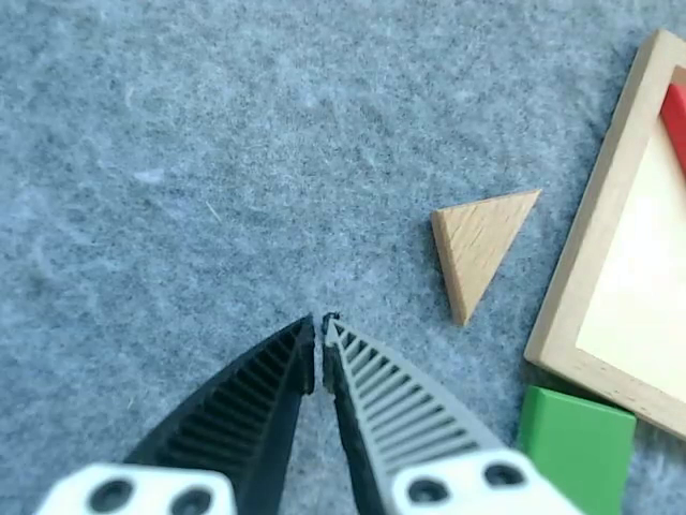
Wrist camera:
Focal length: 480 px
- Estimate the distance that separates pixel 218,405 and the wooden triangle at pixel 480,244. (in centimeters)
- I'd say 8.5 centimeters.
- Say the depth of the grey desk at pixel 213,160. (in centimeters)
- 13.6 centimeters, roughly.
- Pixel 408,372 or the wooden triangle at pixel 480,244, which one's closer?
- That's pixel 408,372.
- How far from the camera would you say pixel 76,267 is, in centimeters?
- 12.7 centimeters or so.
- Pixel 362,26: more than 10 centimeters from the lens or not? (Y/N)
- Y
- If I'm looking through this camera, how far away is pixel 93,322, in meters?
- Approximately 0.126 meters.
